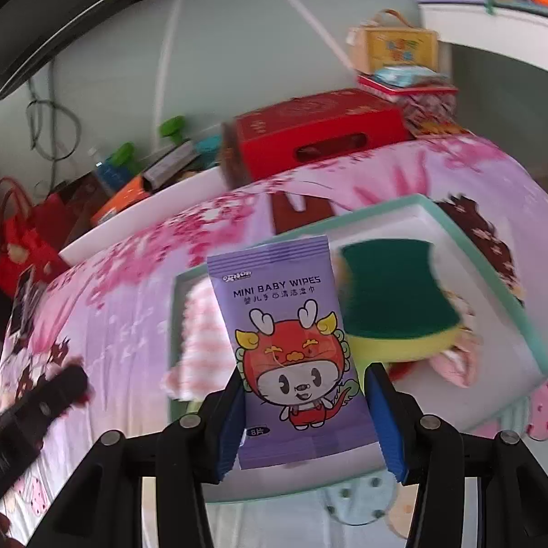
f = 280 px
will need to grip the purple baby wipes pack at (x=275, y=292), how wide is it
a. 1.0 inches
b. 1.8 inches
b
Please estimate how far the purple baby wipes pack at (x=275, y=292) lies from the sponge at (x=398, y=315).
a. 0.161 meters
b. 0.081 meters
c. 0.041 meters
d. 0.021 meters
b
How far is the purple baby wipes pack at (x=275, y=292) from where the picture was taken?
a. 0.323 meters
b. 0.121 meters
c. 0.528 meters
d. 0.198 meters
b
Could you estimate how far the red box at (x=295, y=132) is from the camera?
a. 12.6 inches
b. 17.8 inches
b
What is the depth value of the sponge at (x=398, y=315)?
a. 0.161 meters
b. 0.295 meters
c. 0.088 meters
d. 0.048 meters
a
